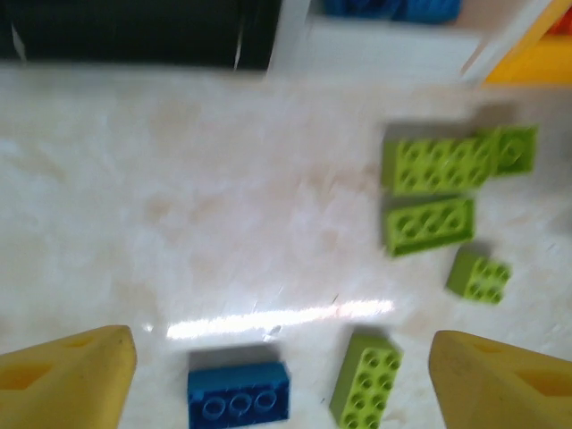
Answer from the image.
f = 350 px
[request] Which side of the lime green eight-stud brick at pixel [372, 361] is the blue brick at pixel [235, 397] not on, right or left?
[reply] right
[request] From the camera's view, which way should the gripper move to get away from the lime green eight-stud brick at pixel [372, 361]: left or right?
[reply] left
